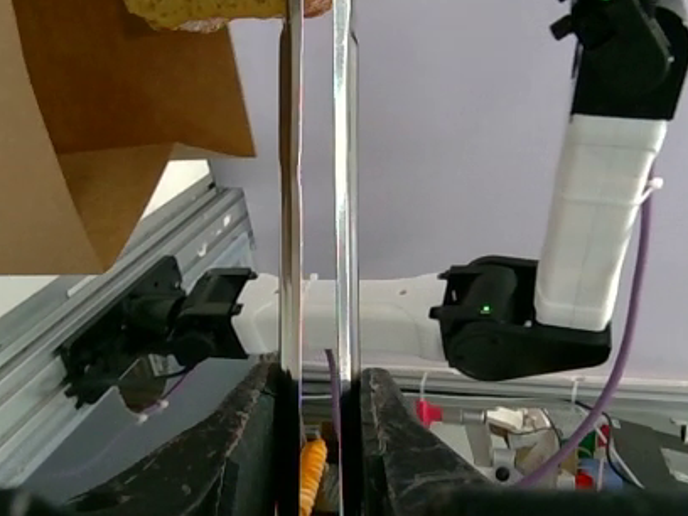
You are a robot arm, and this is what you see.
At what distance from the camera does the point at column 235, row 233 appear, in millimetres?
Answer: 924 mm.
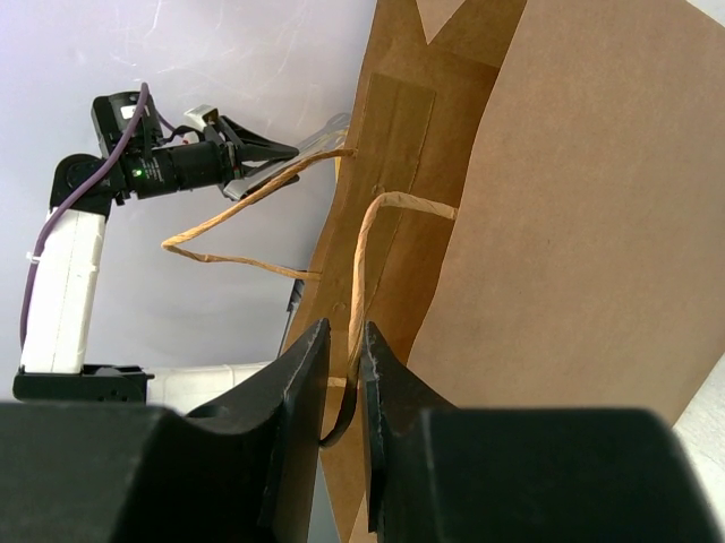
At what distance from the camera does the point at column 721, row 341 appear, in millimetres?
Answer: 323 mm.
